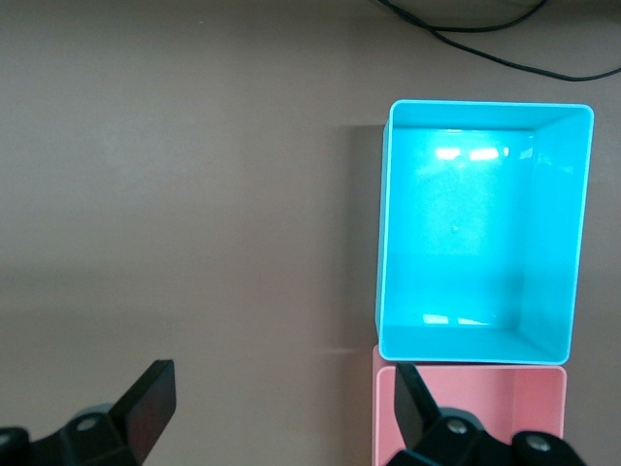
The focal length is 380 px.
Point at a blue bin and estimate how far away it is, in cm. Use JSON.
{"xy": [483, 179], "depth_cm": 55.2}
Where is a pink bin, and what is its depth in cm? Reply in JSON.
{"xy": [511, 398], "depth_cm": 57.9}
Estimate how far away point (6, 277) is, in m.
0.574
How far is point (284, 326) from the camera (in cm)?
57.6
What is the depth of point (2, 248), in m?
0.570
